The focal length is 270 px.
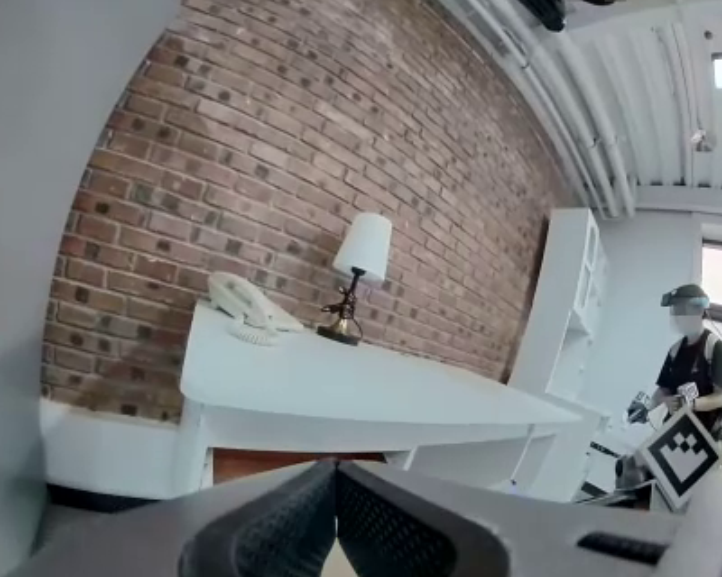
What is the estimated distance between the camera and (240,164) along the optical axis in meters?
0.70

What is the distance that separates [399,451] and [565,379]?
2042 mm

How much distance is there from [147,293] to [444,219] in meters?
1.10

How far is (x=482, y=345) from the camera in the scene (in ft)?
4.62

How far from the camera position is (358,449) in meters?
0.31

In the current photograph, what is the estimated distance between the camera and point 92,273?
1.636 ft

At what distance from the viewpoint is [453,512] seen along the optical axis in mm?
60

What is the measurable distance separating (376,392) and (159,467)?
76.9 cm

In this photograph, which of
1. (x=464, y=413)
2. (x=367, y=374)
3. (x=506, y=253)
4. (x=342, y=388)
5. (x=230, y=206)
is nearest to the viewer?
(x=342, y=388)

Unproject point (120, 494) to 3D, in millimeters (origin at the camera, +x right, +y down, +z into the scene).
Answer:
(-734, 616, 491)

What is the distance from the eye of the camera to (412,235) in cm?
105.6

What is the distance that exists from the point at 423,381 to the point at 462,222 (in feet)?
2.91

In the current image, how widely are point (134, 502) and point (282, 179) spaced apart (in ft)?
3.68

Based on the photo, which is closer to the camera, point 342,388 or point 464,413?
point 342,388

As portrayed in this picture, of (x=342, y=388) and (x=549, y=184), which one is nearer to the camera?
(x=342, y=388)

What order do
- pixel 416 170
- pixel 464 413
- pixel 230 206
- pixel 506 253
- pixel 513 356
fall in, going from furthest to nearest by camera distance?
pixel 513 356 > pixel 506 253 > pixel 416 170 > pixel 230 206 > pixel 464 413

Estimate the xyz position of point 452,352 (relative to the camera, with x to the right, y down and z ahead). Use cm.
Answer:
(44.2, 29.8, 126.5)

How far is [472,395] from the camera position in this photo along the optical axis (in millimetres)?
566

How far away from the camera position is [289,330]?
1.980 ft

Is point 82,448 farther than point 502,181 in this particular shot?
No

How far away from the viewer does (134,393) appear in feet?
1.84

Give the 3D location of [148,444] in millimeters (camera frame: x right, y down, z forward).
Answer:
(-605, 434, 557)

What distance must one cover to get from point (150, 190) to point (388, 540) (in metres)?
0.81
